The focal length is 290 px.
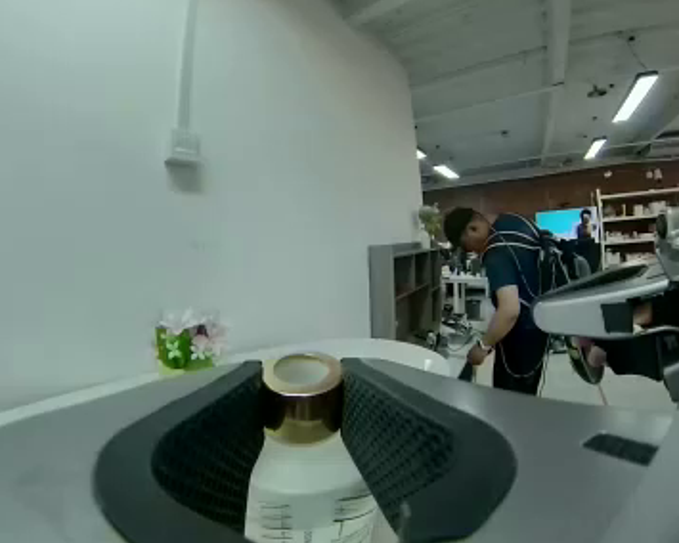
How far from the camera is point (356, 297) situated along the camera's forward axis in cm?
136.7

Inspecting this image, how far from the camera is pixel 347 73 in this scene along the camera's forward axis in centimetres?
126.6

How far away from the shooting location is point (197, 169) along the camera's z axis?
668mm

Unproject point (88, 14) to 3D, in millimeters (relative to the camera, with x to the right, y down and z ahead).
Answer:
(-571, -585, 349)

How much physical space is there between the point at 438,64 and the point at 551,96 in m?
1.547

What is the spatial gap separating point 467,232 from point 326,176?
2.700 ft

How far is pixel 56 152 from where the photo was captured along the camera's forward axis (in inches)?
15.02

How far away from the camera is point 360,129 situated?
4.498ft

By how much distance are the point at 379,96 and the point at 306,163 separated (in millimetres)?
929

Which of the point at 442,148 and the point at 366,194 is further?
the point at 442,148

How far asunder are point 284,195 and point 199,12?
664 millimetres

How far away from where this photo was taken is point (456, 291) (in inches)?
154.03

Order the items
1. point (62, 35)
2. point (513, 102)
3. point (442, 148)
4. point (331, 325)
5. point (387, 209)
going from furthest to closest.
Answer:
point (442, 148), point (513, 102), point (387, 209), point (331, 325), point (62, 35)

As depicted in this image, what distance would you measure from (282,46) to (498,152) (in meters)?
4.696

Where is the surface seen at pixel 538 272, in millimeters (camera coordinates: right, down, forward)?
(986, 32, 1339)

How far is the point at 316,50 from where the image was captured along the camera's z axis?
105.4cm

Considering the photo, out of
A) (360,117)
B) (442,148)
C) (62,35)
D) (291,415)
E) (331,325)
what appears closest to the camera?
(291,415)

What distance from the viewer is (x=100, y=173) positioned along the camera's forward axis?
18.39 inches

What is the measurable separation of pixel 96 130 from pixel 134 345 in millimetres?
499

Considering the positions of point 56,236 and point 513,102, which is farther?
point 513,102

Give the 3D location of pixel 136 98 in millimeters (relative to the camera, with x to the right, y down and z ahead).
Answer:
(-477, -403, 502)

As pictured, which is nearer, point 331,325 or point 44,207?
point 44,207

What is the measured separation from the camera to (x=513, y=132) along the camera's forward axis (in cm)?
369.6
